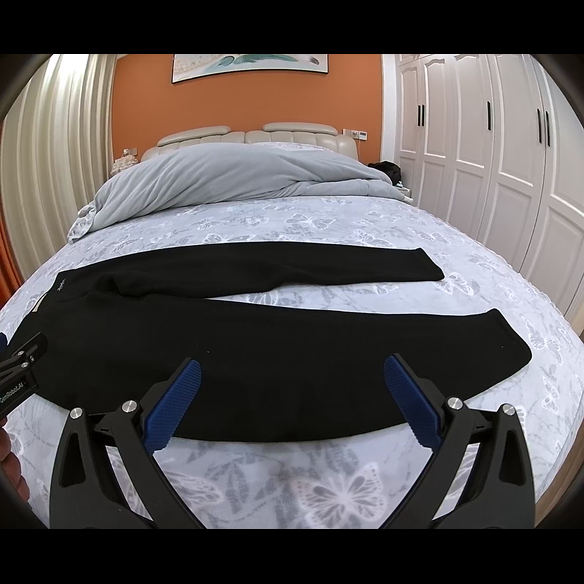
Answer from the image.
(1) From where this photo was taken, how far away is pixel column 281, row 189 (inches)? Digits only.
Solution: 35.8
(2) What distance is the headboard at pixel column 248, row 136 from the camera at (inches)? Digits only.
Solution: 59.0
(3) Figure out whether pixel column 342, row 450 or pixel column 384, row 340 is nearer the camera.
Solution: pixel column 342, row 450
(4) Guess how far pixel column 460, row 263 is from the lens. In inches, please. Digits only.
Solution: 17.4
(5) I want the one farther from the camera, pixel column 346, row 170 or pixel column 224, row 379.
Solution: pixel column 346, row 170
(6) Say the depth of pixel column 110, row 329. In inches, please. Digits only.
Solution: 9.7
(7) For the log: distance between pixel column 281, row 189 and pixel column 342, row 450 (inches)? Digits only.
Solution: 37.7
